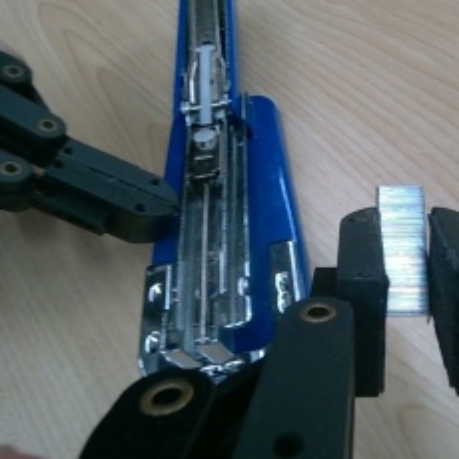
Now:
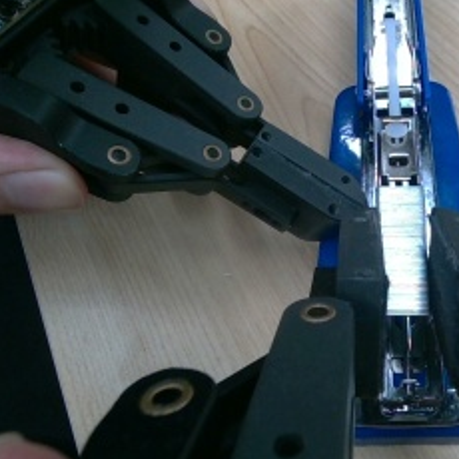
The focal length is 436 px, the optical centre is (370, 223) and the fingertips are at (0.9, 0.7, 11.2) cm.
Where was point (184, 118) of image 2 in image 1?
out of view
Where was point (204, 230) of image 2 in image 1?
[51, 253]
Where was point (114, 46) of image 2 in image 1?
out of view
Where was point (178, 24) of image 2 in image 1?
out of view
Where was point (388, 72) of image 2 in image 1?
[201, 90]
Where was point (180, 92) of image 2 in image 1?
out of view
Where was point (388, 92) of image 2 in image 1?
[201, 106]
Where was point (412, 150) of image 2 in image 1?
[218, 151]
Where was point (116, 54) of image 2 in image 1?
out of view
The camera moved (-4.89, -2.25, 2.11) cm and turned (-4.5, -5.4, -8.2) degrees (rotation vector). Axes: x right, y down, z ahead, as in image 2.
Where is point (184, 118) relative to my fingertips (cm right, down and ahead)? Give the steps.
Same point in image 1: out of view, so can't triangulate
Depth ≈ 13.1 cm
Right of the camera = (x - centre x) · depth / focal length = (184 - 370) · 13.1 / 436 = -5.6 cm
Down from the camera = (y - centre y) · depth / focal length = (118 - 223) · 13.1 / 436 = -3.2 cm
From the fingertips = (right, down, depth) - fingertips = (-5.6, -3.2, 13.1) - (0.9, 0.7, 11.2) = (-6.5, -3.9, 1.9) cm
Between the fingers? no
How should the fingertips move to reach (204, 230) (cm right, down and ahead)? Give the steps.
Same point in image 1: (51, 253)
Lens distortion: small
With the camera's turn undone = (51, 253) rotated by (4.5, 5.4, 8.2) degrees = (111, 178)
Parallax in x = 111 - 204 = -93 px
Pixels from centre = 111 - 370 = -259 px
Depth = (focal length · move right - pixels from centre · move ahead) / parallax = (436 · (-4.89) - (-259) · 2.11) / (-93) = (-2132.04 - (-546.49)) / (-93) = -1585.55 / (-93) = 17.0 cm
Right of the camera = (x - centre x) · depth / focal length = (204 - 370) · 17.0 / 436 = -6.5 cm
Down from the camera = (y - centre y) · depth / focal length = (230 - 223) · 17.0 / 436 = 0.3 cm
From the fingertips = (right, down, depth) - fingertips = (-6.5, 0.3, 17.0) - (0.9, 0.7, 11.2) = (-7.4, -0.4, 5.8) cm
Between the fingers? no
